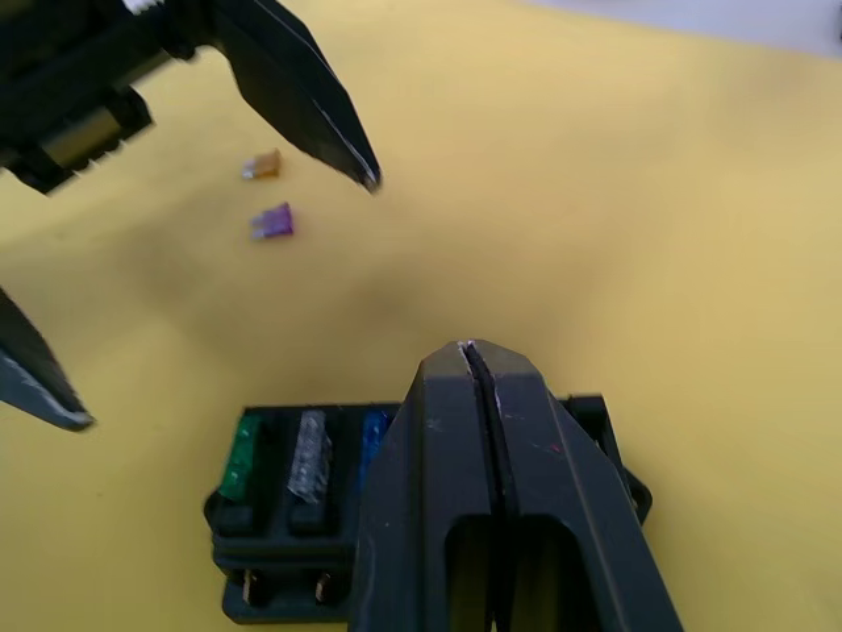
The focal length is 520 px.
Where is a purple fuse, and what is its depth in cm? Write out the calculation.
Location: (272, 223)
Endpoints: (252, 224), (291, 218)
Apparent span = √((291 − 252)² + (224 − 218)²) = 39 px
True span ≈ 1.7 cm
Depth = focal length × true span / apparent span = 520 × 1.7 / 39 = 22.7 cm
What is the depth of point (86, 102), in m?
0.13
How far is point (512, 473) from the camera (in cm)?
6.1
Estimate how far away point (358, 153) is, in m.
0.12
